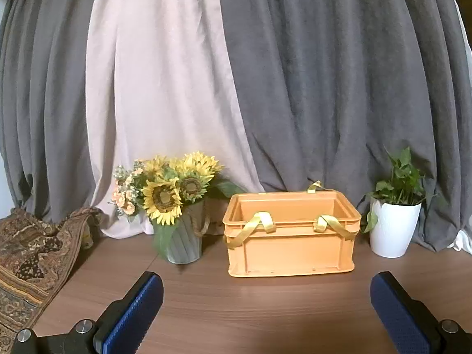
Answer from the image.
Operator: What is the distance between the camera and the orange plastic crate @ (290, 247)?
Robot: 20.8 in
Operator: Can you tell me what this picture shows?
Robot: An orange crate with yellow ribbon-like straps sits on a brown wooden-looking surface between a container of sunflowers and a leafy plant in a white pot, with grey and pale curtains behind and a patterned cloth on the left.
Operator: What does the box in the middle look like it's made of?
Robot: It looks like it's made of plastic.
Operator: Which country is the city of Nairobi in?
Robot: Nairobi is in Kenya.
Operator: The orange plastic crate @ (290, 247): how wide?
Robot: 11.3 in
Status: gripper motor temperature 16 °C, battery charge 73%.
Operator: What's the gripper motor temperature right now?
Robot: The gripper motor temperature is 16 °C.
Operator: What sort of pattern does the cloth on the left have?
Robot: An ornate, paisley-like pattern
